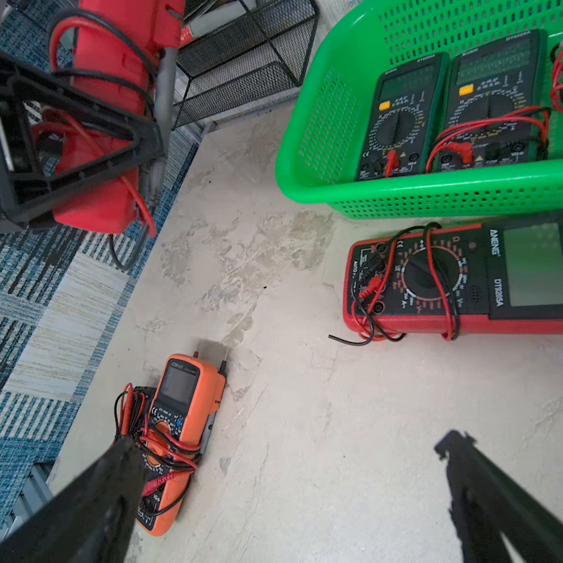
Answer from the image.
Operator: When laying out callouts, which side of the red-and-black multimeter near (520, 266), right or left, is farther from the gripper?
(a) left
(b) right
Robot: b
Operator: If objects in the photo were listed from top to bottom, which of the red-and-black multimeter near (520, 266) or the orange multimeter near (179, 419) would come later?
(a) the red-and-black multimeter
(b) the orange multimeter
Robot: b
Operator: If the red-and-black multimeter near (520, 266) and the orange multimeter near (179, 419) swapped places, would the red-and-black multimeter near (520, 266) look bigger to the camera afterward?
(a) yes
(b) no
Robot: b
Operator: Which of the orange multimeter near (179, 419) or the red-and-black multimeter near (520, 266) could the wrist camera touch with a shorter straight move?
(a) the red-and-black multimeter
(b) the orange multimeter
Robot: a
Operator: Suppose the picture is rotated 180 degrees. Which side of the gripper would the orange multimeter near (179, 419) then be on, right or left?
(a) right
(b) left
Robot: a
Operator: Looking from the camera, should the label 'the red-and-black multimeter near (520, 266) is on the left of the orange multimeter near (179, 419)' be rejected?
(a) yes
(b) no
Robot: a
